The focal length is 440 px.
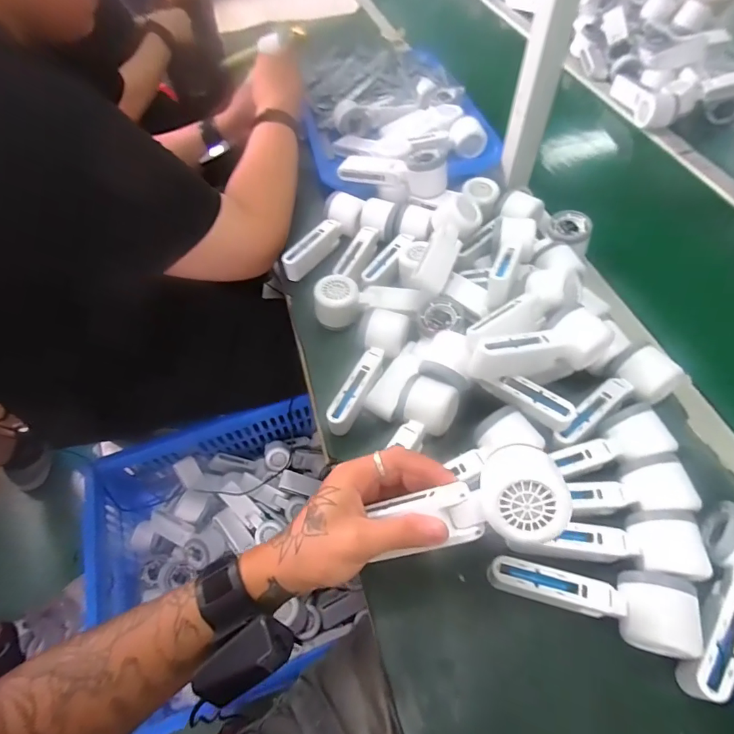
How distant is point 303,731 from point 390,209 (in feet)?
2.106

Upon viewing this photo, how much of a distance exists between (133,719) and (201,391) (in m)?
0.768

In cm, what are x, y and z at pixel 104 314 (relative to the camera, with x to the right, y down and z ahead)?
(-48.7, -9.7, 81.2)

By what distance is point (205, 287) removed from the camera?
93.7 centimetres

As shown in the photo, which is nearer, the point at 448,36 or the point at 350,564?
the point at 350,564

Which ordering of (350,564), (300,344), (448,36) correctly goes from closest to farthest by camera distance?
(350,564) < (300,344) < (448,36)

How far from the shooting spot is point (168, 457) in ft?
2.841

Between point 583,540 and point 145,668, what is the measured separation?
0.367 metres

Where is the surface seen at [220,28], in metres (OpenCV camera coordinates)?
(-0.394, -0.912, 1.178)

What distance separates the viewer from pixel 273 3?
127.6cm

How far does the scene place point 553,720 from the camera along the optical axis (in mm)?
366

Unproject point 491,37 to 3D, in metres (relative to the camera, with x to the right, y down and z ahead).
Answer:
(0.408, -1.078, 1.432)

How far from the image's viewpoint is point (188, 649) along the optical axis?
311mm

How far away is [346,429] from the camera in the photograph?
0.498 metres

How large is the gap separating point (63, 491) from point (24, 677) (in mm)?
1008

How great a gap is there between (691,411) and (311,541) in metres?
0.447

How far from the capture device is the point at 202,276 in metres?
0.556

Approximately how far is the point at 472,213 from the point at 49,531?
1.268m

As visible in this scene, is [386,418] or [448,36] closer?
[386,418]

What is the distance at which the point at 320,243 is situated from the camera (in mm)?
631

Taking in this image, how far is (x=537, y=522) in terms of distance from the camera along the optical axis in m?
0.291

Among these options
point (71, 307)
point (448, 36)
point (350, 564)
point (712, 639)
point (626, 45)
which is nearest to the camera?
point (350, 564)

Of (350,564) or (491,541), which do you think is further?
(491,541)
